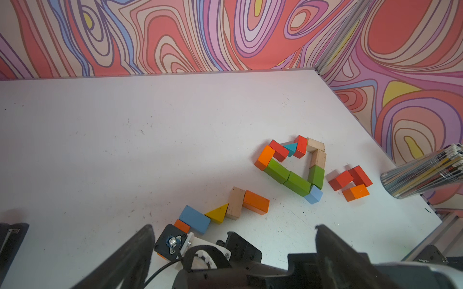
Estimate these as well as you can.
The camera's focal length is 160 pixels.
Find the true width of the part-built heart. [centimetres] Use a full sentence. -> Side to side, the width of the part-built heart is about 17.2 cm.
